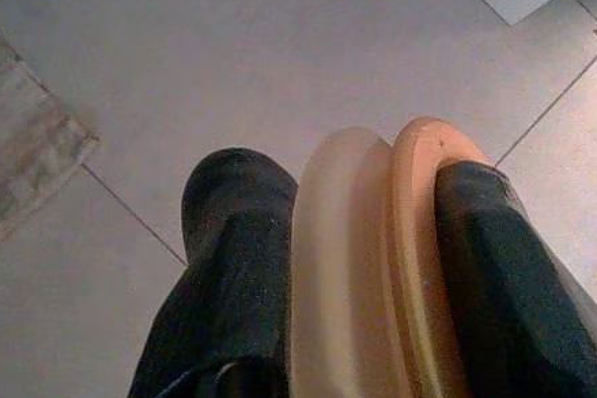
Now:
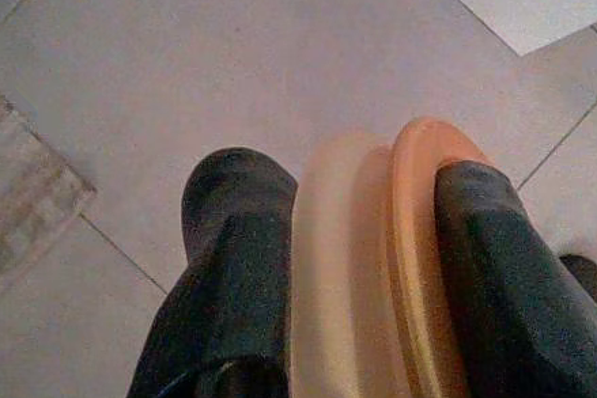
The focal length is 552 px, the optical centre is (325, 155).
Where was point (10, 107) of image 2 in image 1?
[17, 58]
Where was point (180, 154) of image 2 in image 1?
[181, 108]
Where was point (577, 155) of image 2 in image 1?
[562, 121]
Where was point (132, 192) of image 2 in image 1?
[134, 144]
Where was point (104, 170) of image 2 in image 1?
[107, 122]
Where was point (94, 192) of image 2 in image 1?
[97, 141]
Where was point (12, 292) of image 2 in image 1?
[11, 239]
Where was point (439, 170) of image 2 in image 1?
on the gripper
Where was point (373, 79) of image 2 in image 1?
[370, 42]
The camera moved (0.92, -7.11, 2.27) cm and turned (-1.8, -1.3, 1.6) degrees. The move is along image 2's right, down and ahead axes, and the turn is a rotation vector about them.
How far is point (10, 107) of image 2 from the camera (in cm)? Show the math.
Same point in image 1: (17, 58)
Lens distortion: small
With the camera's turn undone = (17, 58) rotated by (1.8, 1.3, -1.6) degrees = (29, 50)
Disparity in y = 50 - 107 = -57 px
Pixels from centre = 50 - 155 = -105 px
Depth = (focal length × move down - pixels from centre × move ahead) / disparity = (552 × (-7.11) - (-105) × 2.27) / (-57) = (-3924.72 - (-238.35)) / (-57) = -3686.37 / (-57) = 64.7 cm
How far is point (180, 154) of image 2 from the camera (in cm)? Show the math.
Same point in image 1: (181, 108)
Lens distortion: small
With the camera's turn undone = (181, 108) rotated by (1.8, 1.3, -1.6) degrees = (192, 95)
Disparity in y = 95 - 154 = -59 px
Pixels from centre = 95 - 155 = -60 px
Depth = (focal length × move down - pixels from centre × move ahead) / disparity = (552 × (-7.11) - (-60) × 2.27) / (-59) = (-3924.72 - (-136.2)) / (-59) = -3788.52 / (-59) = 64.2 cm
